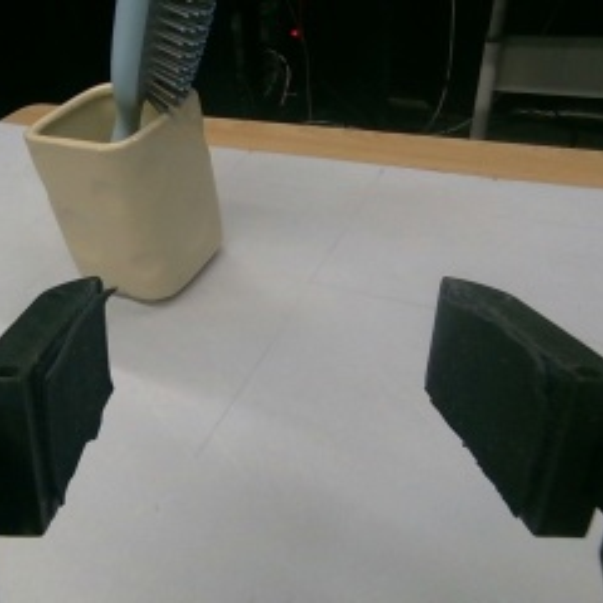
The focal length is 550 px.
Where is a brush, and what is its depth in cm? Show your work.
Location: (162, 26)
Edge pixels: (111, 70), (194, 70)
Apparent size = 194 − 111 = 83 px
Real size ≈ 4.1 cm
Distance = focal length × real size / apparent size = 550 × 4.1 / 83 = 27.2 cm
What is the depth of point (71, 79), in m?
1.66
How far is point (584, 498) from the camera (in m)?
0.07
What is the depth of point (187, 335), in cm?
31.4
